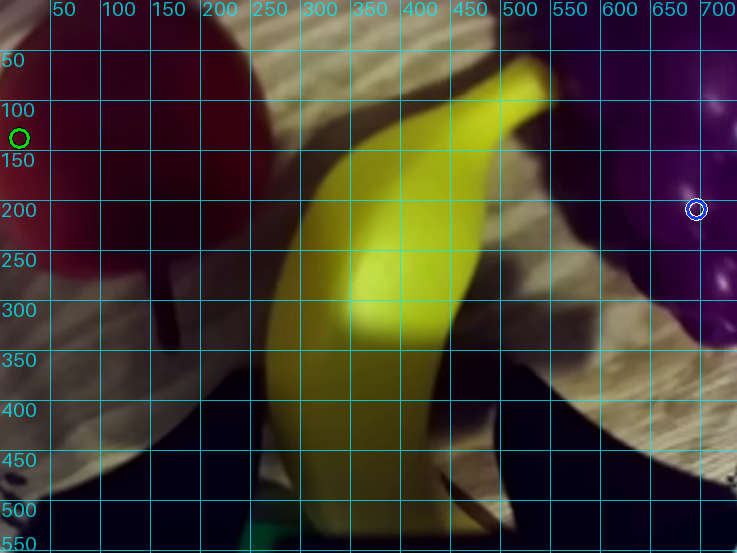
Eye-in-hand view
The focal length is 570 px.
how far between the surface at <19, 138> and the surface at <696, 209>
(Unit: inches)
About 4.2 inches
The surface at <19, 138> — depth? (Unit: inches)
About 2.8 inches
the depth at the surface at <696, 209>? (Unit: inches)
About 3.2 inches
